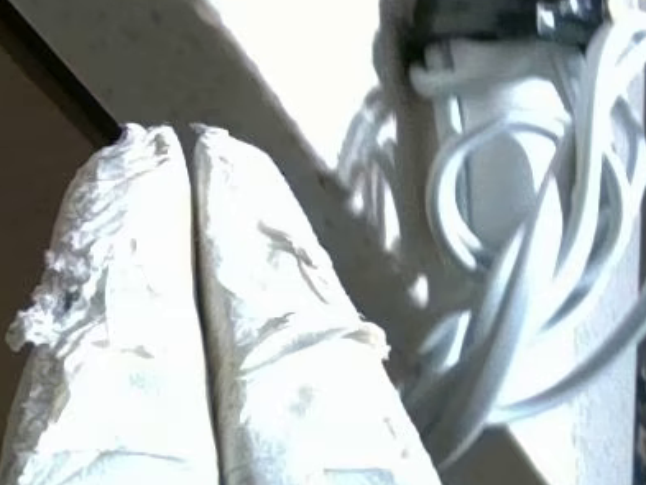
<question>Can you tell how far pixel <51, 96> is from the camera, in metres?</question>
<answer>0.239</answer>
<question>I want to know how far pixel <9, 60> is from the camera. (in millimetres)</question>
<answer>229</answer>
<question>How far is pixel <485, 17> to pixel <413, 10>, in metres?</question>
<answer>0.029</answer>
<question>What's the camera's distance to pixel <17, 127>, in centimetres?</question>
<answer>25.3</answer>
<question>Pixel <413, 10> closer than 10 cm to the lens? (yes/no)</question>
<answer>no</answer>
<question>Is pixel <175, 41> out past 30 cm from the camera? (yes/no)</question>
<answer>no</answer>
